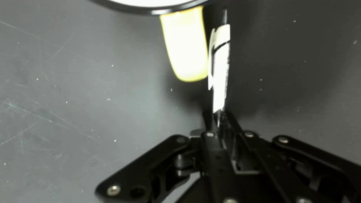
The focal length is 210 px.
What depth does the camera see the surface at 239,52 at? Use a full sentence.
Relative to the camera, the surface at 239,52 sits at a depth of 6.0 inches.

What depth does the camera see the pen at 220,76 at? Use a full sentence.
Relative to the camera, the pen at 220,76 sits at a depth of 5.9 inches.

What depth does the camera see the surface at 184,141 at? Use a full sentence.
Relative to the camera, the surface at 184,141 sits at a depth of 4.7 inches.

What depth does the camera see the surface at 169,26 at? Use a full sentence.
Relative to the camera, the surface at 169,26 sits at a depth of 3.1 inches.

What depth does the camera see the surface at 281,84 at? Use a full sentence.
Relative to the camera, the surface at 281,84 sits at a depth of 6.3 inches.

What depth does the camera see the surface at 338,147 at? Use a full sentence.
Relative to the camera, the surface at 338,147 sits at a depth of 6.9 inches.

